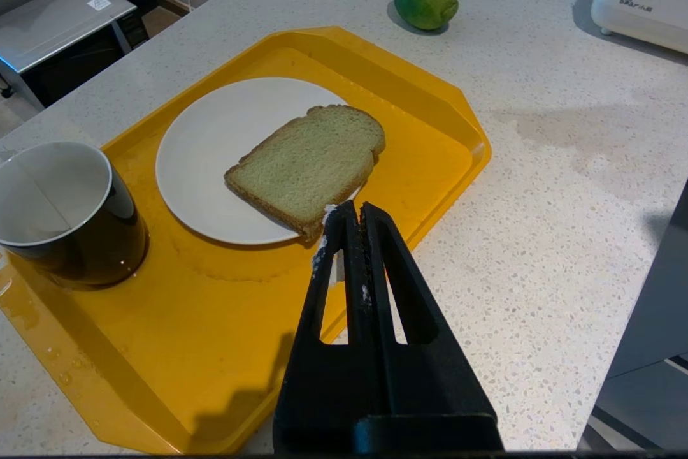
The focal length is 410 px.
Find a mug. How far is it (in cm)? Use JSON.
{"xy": [57, 212], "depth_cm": 34.8}
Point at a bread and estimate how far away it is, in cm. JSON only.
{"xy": [301, 173], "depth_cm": 36.5}
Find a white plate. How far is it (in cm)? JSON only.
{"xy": [230, 120], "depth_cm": 42.7}
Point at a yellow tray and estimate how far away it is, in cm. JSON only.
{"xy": [162, 354], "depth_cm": 31.9}
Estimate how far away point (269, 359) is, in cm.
31.5
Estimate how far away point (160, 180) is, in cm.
38.6
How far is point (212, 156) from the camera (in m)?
0.40
